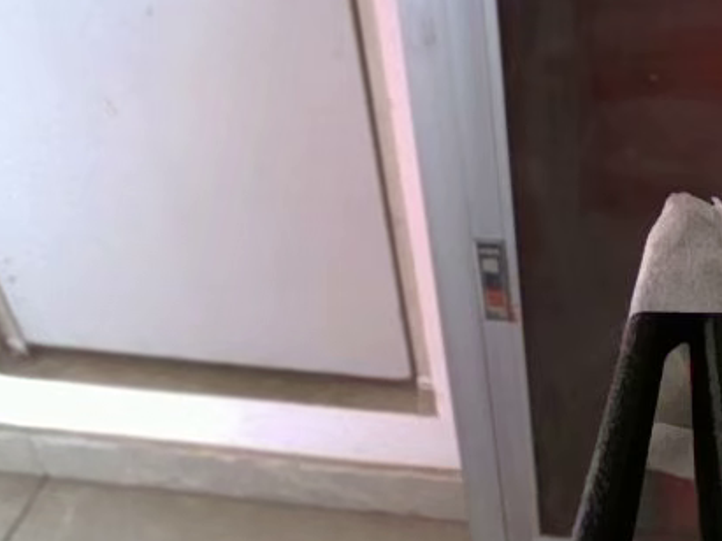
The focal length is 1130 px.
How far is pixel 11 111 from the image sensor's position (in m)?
1.307

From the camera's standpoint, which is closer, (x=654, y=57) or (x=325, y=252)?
(x=654, y=57)

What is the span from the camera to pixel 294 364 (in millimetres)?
1442

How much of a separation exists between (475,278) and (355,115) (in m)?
0.274

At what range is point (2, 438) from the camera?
5.359 feet

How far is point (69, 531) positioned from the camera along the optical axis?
1.576 meters

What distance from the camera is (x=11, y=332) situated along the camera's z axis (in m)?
1.545

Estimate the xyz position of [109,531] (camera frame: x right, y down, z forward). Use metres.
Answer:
(-0.304, 0.331, 1.564)

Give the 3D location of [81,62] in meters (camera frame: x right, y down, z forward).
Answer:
(-0.264, -0.206, 1.235)

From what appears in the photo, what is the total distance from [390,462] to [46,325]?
1.461 ft

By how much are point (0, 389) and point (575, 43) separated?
3.353 ft

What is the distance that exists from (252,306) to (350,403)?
162mm

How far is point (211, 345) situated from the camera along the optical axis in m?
1.458

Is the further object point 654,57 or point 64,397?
point 64,397

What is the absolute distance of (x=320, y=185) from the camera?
124.5cm

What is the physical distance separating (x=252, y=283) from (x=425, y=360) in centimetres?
21.5

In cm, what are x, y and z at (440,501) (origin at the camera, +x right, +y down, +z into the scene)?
(10.2, 29.1, 146.6)

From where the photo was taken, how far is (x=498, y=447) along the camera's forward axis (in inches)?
43.22

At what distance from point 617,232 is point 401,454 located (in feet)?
2.038

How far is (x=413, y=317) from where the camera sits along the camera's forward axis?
1.332 metres
